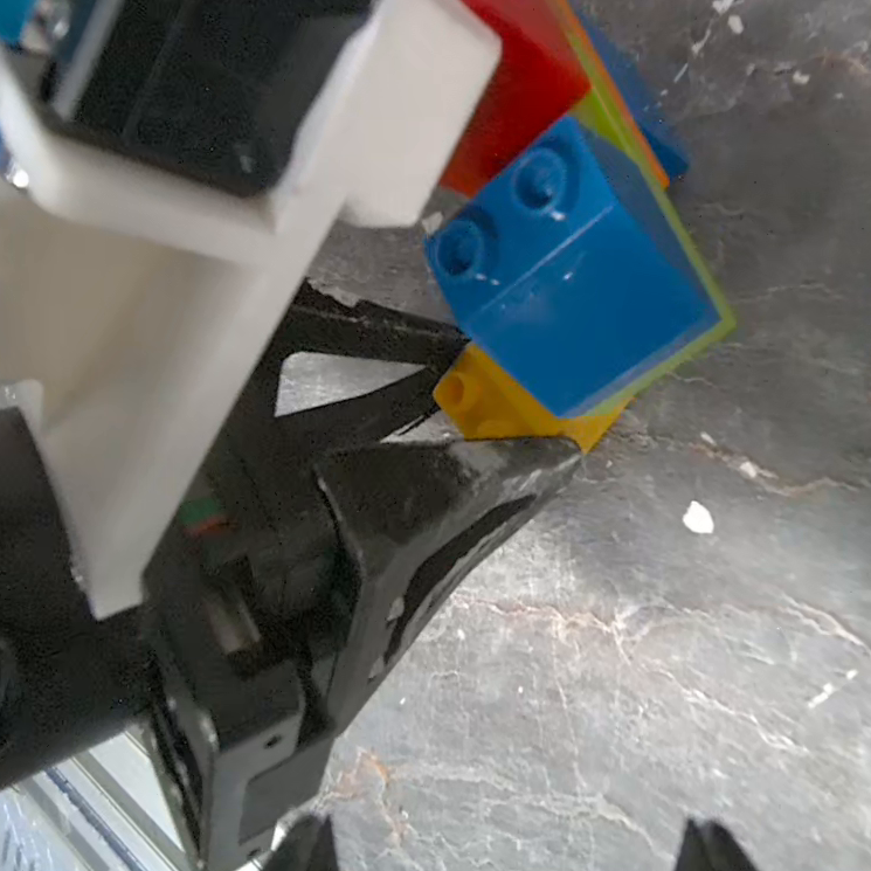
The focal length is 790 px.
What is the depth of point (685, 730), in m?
0.198
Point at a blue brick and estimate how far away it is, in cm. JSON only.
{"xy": [561, 263], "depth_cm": 12.2}
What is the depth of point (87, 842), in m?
0.330
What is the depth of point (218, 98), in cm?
8.0
